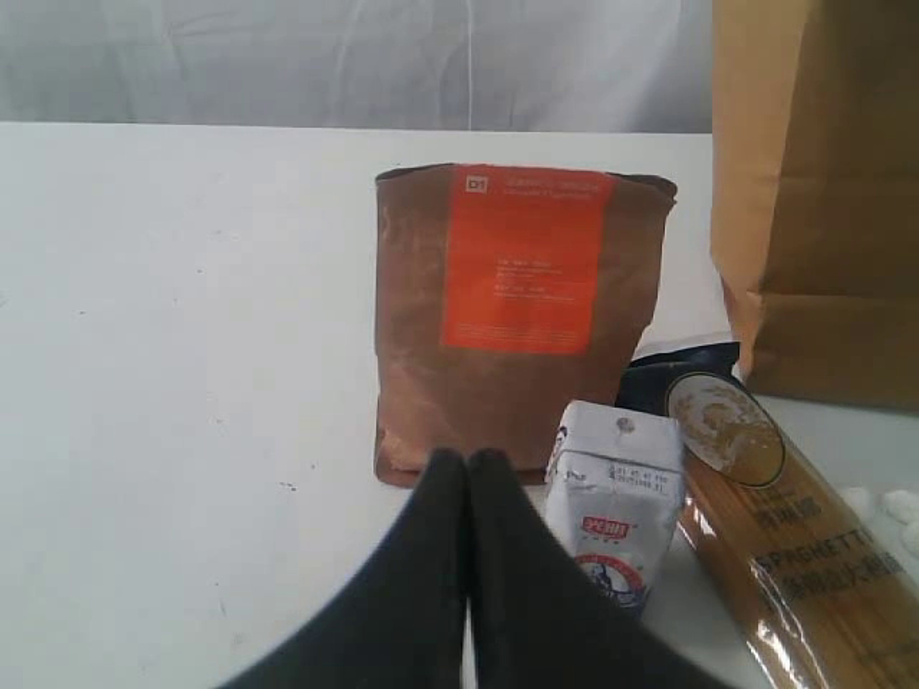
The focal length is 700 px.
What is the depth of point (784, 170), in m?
0.367
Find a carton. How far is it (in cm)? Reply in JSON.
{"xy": [613, 503], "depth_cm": 25.2}
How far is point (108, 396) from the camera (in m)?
0.408
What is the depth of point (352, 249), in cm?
54.8
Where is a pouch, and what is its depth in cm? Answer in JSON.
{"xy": [517, 316], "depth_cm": 30.8}
